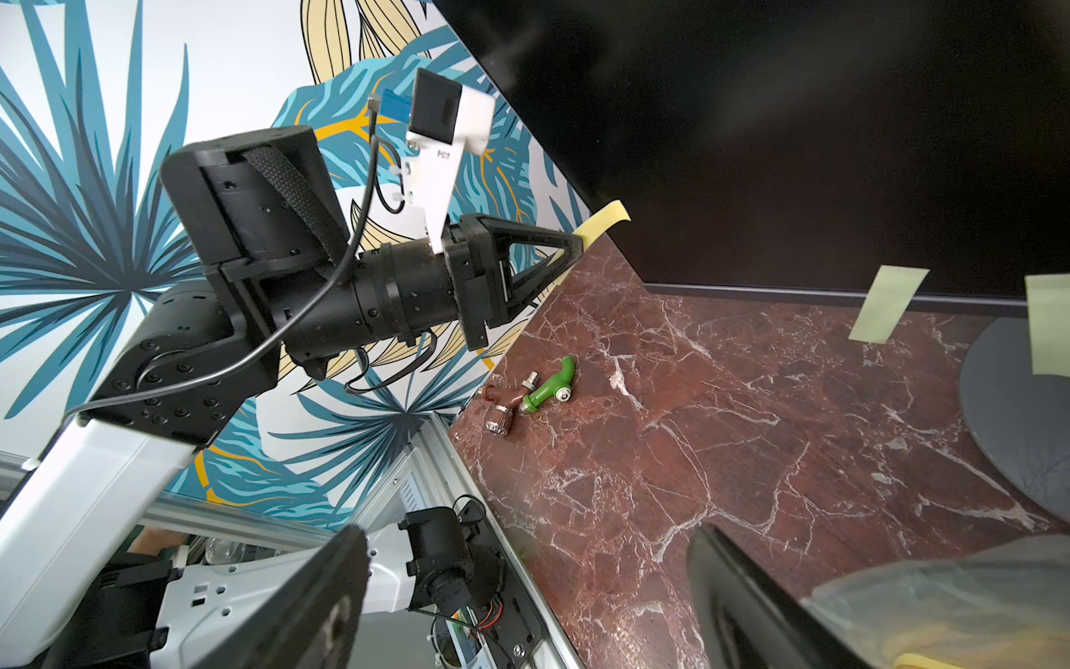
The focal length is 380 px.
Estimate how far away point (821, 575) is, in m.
0.318
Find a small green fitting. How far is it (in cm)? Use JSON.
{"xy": [559, 384], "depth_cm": 56.1}
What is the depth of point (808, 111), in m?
0.155
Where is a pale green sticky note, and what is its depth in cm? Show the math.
Position in the image: (897, 282)
Edge pixels: (869, 292), (903, 313)
Size in pixels = √((903 - 869)² + (313 - 292)²) = 40 px
True size ≈ 2.4 cm
Distance = focal length × true size / size in pixels = 380 × 2.4 / 40 = 22.8 cm
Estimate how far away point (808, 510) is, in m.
0.342
